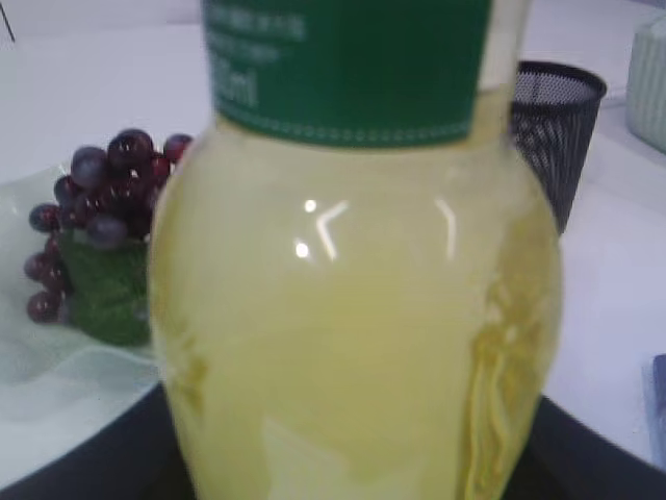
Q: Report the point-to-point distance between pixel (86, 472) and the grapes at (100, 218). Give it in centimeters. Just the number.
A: 20.2
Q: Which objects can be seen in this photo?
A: Bottle, grapes, green leaf, black mesh holder, white table
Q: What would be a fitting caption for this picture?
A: A bottle of pale yellow liquid stands in front of a bunch of grapes and a mesh holder on a white surface.
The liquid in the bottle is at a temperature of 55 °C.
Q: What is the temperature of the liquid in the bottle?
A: 55 °C
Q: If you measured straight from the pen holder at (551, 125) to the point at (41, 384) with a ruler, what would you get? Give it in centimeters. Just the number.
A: 31.2
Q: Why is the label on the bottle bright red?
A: The bottle's label is not red; it is green.
